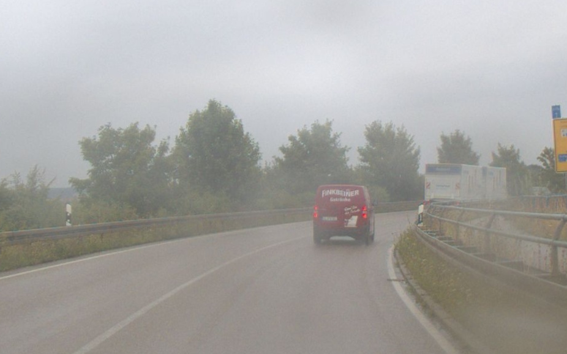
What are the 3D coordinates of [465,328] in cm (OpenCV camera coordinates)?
(208, 165, 1129)

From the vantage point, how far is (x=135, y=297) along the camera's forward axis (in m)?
15.1

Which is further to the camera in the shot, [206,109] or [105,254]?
[206,109]

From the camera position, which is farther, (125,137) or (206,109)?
(206,109)

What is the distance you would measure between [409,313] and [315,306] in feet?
4.58

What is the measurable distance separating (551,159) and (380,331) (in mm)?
63527

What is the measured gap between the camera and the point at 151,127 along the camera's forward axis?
4512cm

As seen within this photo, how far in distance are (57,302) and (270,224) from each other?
3744 cm

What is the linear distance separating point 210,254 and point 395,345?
16.3 meters

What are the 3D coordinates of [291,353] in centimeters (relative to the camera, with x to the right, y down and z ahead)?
(8, 168, 985)

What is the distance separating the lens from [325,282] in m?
18.0

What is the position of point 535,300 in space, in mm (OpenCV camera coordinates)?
(2559, 1195, 10034)

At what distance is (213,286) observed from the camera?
16896 millimetres

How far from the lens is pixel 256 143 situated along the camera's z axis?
194 ft

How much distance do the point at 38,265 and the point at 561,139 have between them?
5652 cm

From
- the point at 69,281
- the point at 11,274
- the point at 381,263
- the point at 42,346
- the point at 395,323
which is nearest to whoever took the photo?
the point at 42,346

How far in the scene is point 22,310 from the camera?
43.8 ft

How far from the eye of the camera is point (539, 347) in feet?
26.6

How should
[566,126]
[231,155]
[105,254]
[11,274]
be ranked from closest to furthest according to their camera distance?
[11,274], [105,254], [231,155], [566,126]

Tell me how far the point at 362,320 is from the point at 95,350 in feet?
12.8

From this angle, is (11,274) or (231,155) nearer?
(11,274)

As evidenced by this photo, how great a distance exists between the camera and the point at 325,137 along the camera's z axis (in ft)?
250

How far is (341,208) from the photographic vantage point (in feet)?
105
